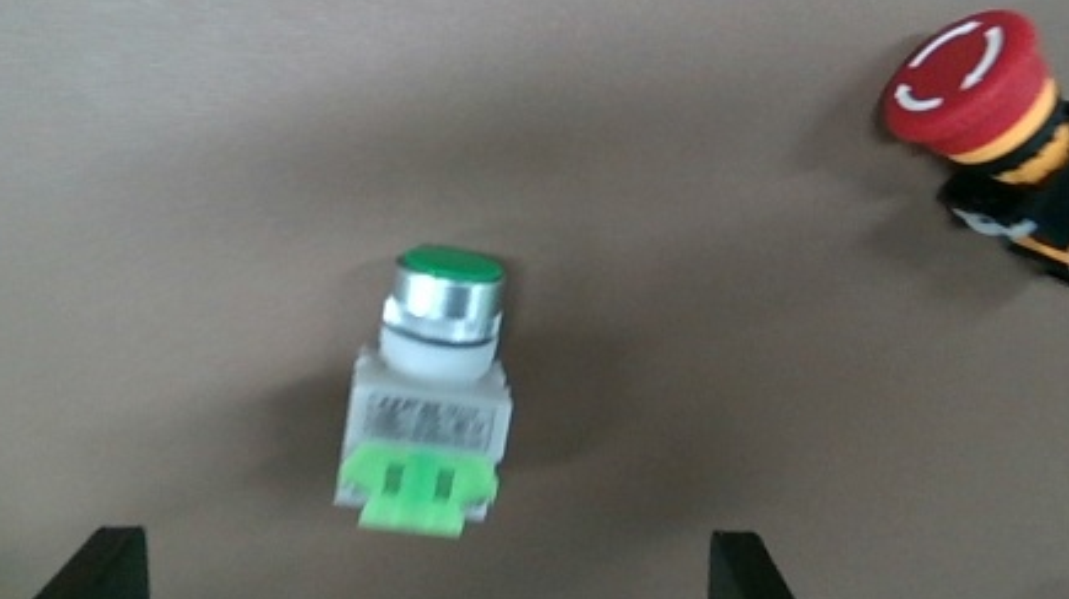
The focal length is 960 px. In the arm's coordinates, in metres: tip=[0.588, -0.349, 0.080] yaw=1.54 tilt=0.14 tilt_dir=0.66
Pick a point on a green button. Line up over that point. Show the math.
Green button: pixel (428, 391)
Where the gripper would land: (423, 408)
Error right in the image ≈ 0.001 m
Error up in the image ≈ 0.004 m
Image right, in the arm's axes = (cos(yaw), sin(yaw)) = (cos(1.54), sin(1.54)) = (0.031, 1.000)
Image up, in the arm's axes = (-sin(yaw), cos(yaw)) = (-1.000, 0.031)
Move = error right · image right + error up · image up = 0.001 · (0.031, 1.000) + 0.004 · (-1.000, 0.031) = (-0.004, 0.001) m
Target = tip + move = (0.588, -0.349) + (-0.004, 0.001) = (0.584, -0.348) m
Length of the move = √((-0.004)² + 0.001²) = 0.004 m
Lined up to begin with (within 0.02 m)? 0.004 < 0.02, so yes
